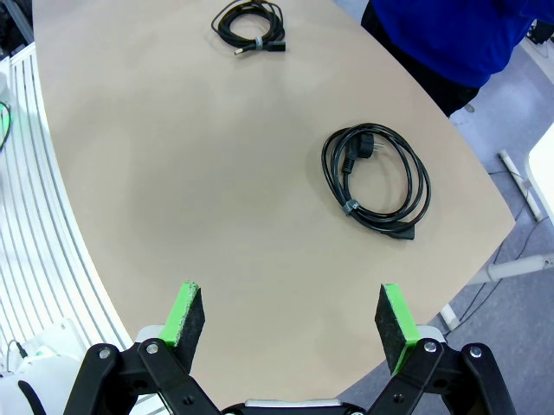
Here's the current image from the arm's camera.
Tell me the distance from the viewpoint to the surface at x=379, y=377.
(A) 55.1 cm (B) 119.0 cm
(B)
which of the surface at x=530, y=336 and the surface at x=396, y=249 does the camera see from farther away
(A) the surface at x=396, y=249 (B) the surface at x=530, y=336
(B)
camera to the surface at x=496, y=350 distance pls
(A) 122.8 cm (B) 70.7 cm (C) 40.7 cm (D) 213.3 cm
(A)
Depth check: which is nearer the camera, the surface at x=435, y=154 or the surface at x=169, y=305?
(A) the surface at x=169, y=305 (B) the surface at x=435, y=154
(A)
